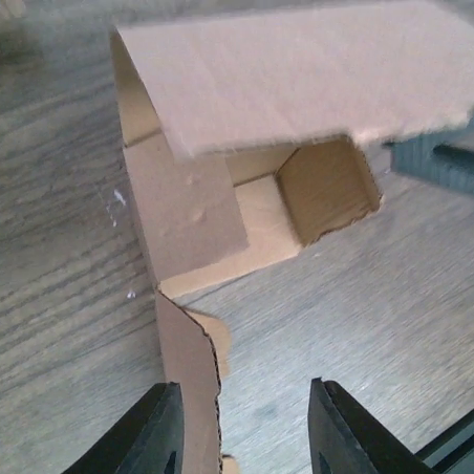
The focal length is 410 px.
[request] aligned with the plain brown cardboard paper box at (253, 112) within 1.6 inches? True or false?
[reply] false
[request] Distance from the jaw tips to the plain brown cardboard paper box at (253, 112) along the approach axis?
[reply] 0.5 inches
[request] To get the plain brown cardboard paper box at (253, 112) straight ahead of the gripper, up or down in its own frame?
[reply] up
